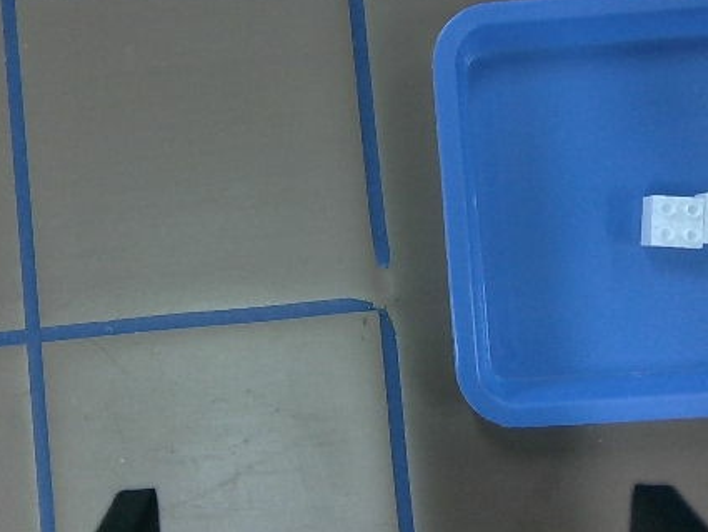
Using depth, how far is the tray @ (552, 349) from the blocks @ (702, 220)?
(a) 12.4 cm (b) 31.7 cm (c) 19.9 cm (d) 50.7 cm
a
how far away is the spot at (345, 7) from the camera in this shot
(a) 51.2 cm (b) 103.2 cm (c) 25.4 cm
a
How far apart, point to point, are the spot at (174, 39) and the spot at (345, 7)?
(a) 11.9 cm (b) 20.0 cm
a
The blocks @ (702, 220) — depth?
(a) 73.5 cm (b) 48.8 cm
b
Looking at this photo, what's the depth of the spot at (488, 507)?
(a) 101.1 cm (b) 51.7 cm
b
